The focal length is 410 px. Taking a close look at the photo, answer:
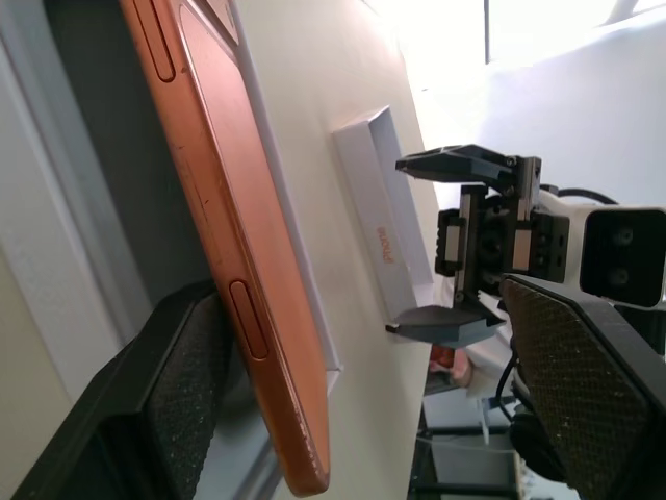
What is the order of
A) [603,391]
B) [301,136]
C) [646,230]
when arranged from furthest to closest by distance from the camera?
[301,136] > [646,230] > [603,391]

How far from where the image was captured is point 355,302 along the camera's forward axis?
290 millimetres

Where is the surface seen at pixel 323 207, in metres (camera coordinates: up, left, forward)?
(0.029, 0.008, 0.264)

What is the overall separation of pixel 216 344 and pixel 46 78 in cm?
6.4

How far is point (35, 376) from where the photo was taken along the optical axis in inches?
3.23

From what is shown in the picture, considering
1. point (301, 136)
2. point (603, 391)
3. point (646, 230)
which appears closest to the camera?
point (603, 391)

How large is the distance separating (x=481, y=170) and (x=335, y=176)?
0.442 ft

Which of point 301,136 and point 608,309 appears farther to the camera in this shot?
point 301,136

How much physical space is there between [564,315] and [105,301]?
9.3 cm

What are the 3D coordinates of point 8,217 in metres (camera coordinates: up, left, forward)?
(0.007, 0.063, 0.078)

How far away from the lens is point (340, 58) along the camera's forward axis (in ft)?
1.22

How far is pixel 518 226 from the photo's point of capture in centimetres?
20.0

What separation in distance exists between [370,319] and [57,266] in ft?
0.82

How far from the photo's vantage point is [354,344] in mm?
272

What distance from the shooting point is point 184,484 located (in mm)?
63

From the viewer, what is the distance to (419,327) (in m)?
0.18

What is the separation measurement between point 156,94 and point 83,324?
0.05 metres

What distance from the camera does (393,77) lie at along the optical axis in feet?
1.98

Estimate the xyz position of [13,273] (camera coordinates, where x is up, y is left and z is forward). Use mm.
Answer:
(-4, 63, 79)

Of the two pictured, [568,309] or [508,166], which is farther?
[508,166]

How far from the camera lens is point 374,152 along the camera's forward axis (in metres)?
0.30

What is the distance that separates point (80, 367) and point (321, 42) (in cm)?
31.2

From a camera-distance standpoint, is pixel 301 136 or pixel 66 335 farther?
pixel 301 136
